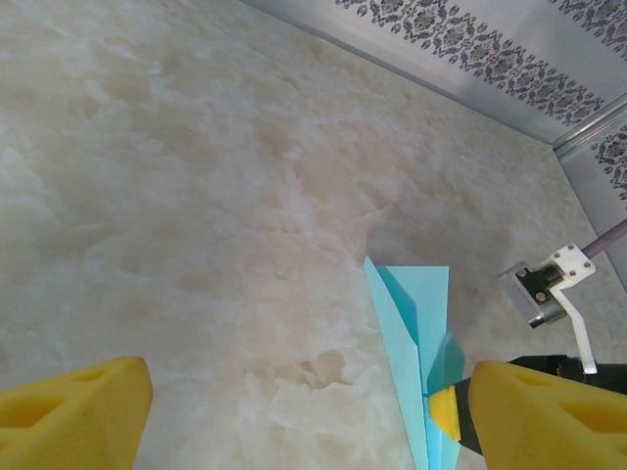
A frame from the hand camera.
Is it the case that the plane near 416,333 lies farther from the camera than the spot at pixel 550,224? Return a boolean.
False
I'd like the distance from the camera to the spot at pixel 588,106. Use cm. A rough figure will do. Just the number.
72
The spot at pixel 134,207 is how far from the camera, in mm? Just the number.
273
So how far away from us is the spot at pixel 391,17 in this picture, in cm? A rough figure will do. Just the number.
53
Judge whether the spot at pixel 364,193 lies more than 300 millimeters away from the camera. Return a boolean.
True
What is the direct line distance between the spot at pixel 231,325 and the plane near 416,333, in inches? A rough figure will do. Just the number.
5
